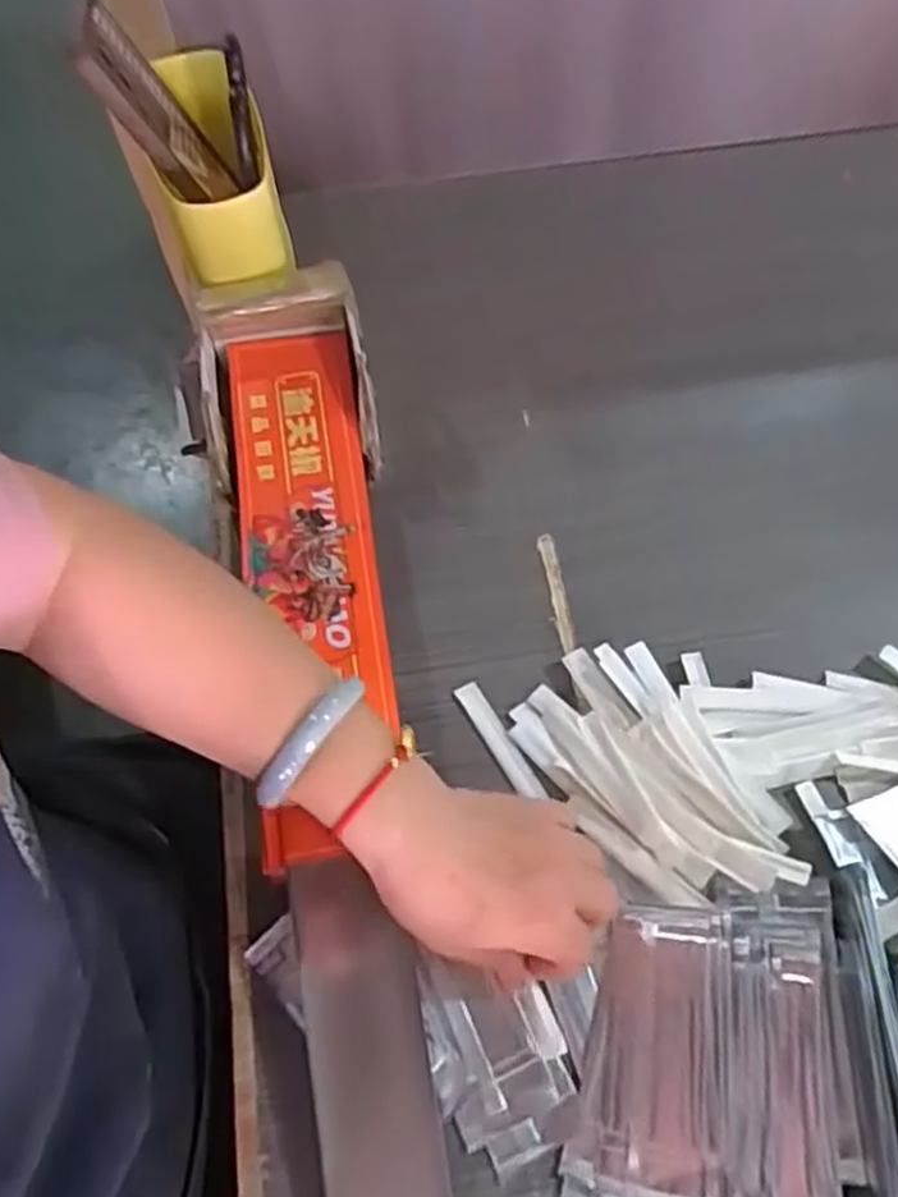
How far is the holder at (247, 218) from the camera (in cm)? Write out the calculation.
Edges: (187, 50), (245, 283)
Actual span ≈ 16.1 cm
Span in the image = sqrt((245 - 187)^2 + (283 - 50)^2) = 240 px
Focal length ≈ 870 px
Distance = focal length * actual span / span in the image = 870 * 16.1 / 240 = 58.4 cm
